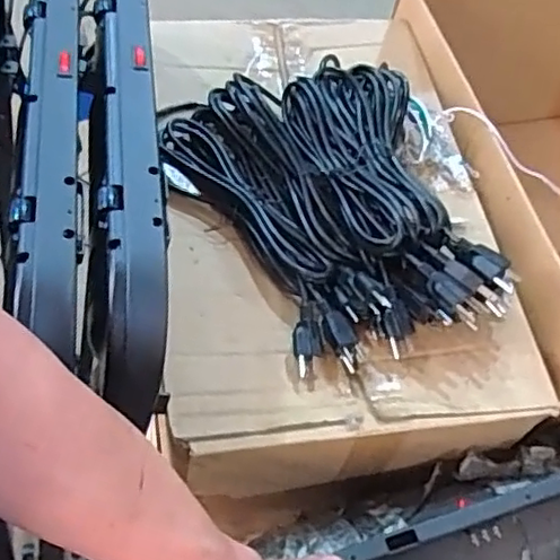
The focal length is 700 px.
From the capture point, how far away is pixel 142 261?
511 millimetres

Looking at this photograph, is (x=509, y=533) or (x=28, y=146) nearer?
(x=28, y=146)

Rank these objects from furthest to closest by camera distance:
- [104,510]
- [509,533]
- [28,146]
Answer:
[509,533], [28,146], [104,510]

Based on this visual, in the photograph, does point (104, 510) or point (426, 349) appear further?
point (426, 349)

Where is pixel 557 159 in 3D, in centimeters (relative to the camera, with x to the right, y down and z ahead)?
(43.5, -19.0, 113.0)

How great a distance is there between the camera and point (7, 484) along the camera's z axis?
0.393m

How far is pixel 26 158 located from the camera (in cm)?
53.7

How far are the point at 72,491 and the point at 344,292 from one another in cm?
34.0

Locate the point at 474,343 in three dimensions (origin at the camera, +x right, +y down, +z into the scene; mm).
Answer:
(180, 59, 669)

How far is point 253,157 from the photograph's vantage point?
28.87 inches

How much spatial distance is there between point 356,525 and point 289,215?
0.296m

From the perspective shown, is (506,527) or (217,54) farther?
(217,54)

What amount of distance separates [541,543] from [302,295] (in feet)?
0.974

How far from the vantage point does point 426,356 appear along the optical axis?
2.183ft

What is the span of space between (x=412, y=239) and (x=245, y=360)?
0.628 feet

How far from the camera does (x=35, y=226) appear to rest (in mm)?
500

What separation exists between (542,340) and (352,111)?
299mm

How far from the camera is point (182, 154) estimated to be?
727 millimetres

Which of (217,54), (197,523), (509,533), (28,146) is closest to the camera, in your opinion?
(197,523)

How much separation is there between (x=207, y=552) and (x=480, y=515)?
255 millimetres

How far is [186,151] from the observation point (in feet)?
2.389

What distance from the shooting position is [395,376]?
650 mm

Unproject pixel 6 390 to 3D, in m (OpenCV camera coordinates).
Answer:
(-0.151, 0.061, 0.381)
